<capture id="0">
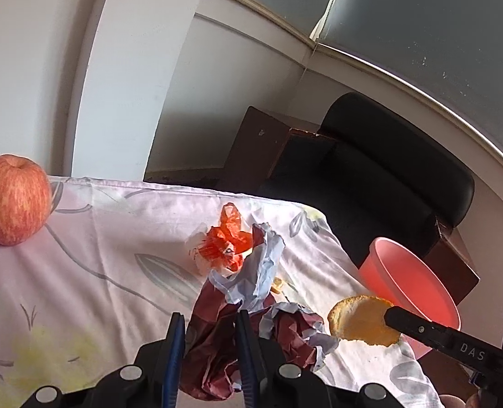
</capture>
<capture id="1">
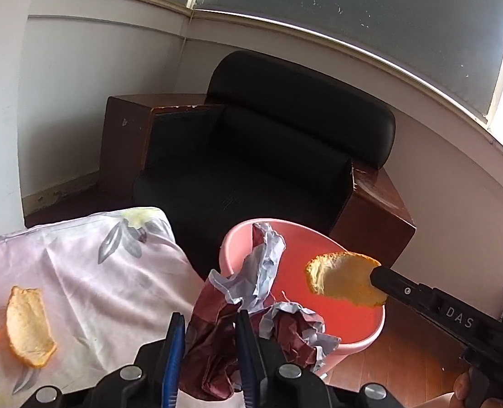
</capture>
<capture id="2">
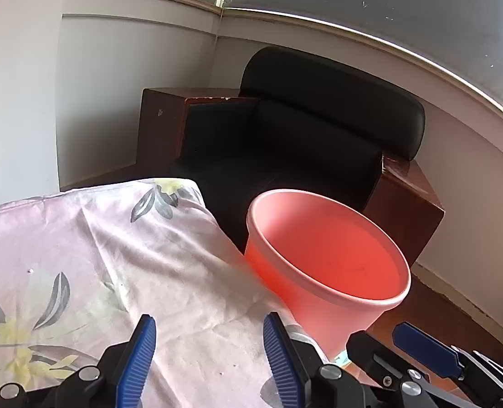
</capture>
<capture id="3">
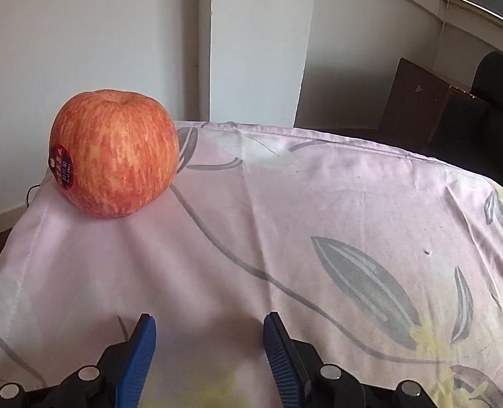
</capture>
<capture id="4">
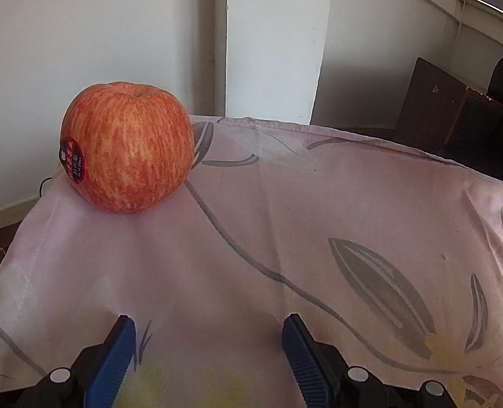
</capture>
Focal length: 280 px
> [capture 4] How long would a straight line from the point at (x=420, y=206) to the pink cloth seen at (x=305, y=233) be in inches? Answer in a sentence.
Measured in 3D, the distance from the point at (x=420, y=206) to the pink cloth seen at (x=305, y=233) is 4.5 inches.
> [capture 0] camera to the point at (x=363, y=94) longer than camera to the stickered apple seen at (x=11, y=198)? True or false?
True
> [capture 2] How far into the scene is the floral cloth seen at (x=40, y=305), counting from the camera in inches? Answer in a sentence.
The floral cloth seen at (x=40, y=305) is at a depth of 7.0 inches.
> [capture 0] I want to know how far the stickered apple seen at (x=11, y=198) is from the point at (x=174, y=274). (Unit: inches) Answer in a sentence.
The point at (x=174, y=274) lies at a distance from the stickered apple seen at (x=11, y=198) of about 6.4 inches.
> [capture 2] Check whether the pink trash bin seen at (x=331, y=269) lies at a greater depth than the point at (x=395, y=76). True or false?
False
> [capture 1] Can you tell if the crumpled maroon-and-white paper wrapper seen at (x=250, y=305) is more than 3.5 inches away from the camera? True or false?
True
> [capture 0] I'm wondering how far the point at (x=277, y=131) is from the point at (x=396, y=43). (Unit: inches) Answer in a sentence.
The point at (x=277, y=131) lies at a distance from the point at (x=396, y=43) of about 40.4 inches.
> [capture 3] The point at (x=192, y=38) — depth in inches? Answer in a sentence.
In camera coordinates, the point at (x=192, y=38) has a depth of 25.5 inches.
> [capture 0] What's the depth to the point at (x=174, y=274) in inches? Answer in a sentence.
The range from the camera to the point at (x=174, y=274) is 9.8 inches.
